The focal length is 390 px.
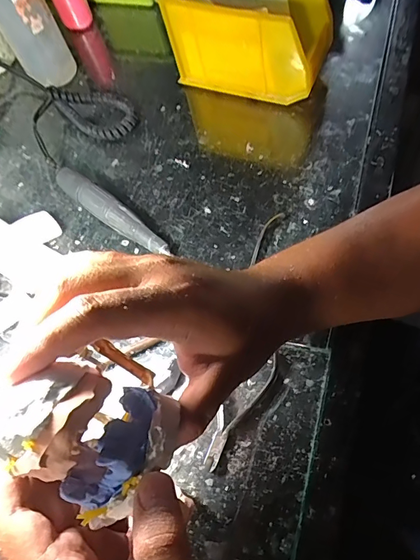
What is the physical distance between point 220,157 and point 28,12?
0.253 meters

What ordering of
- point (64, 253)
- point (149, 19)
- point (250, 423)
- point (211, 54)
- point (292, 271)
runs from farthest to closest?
point (149, 19)
point (211, 54)
point (64, 253)
point (250, 423)
point (292, 271)

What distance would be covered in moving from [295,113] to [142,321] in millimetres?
407

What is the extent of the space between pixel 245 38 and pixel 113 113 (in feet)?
0.599

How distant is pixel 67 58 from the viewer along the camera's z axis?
2.065 ft

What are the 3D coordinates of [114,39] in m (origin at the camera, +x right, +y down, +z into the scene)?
(-0.117, -0.320, 0.723)

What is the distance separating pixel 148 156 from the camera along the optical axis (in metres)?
0.536

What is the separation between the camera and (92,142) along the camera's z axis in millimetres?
562

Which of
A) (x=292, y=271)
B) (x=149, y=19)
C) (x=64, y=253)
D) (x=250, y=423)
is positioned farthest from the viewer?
(x=149, y=19)

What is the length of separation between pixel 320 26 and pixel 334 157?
0.160 m

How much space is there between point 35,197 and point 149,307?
370mm

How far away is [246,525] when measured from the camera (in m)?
0.279

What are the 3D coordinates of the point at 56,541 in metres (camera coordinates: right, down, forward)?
(-0.078, 0.135, 0.193)

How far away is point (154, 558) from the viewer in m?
0.156

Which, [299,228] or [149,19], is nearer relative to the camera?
[299,228]

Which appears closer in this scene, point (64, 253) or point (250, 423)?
point (250, 423)

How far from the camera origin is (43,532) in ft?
0.634

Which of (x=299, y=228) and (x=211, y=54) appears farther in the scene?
(x=211, y=54)

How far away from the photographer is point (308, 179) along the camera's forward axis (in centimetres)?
46.6

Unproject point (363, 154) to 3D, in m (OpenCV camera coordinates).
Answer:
(0.183, -0.134, 0.475)

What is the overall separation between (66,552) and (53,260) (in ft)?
1.098

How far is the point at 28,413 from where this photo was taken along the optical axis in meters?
0.187

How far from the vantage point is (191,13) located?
51.6cm
